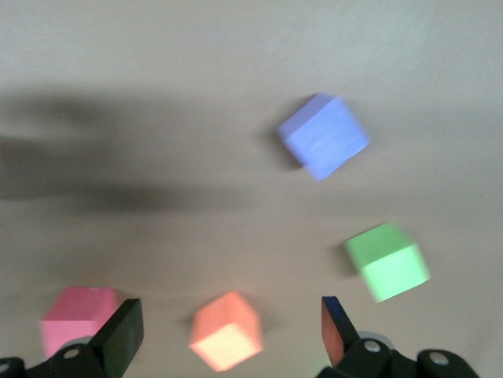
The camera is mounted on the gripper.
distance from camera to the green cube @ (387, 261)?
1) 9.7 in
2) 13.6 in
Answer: 2
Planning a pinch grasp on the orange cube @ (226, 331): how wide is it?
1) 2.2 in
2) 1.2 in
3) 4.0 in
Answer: 3
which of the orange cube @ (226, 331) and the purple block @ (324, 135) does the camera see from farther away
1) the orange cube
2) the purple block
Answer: 1
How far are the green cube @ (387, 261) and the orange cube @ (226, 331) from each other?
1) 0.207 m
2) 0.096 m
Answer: 1
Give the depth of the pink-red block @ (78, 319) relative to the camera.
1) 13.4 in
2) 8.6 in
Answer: 1
